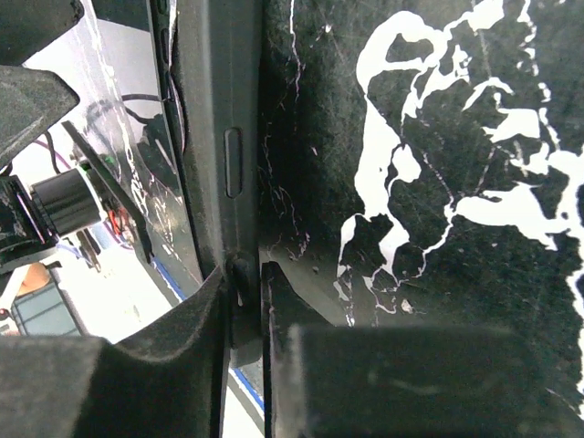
Comparing how far the spot at (x=377, y=316) and the spot at (x=446, y=46) are from the camera, the nearer is the spot at (x=446, y=46).
Measured from the camera, the closer of the spot at (x=151, y=107) and the spot at (x=564, y=290) is the spot at (x=564, y=290).
Comparing how far the spot at (x=558, y=357) and the spot at (x=2, y=53) are from the camera, the farther is the spot at (x=2, y=53).
From the viewpoint of this photo, the spot at (x=288, y=68) is 108 millimeters away.
The actual distance between the spot at (x=446, y=46) and the spot at (x=2, y=53) is close to 213 millimeters.
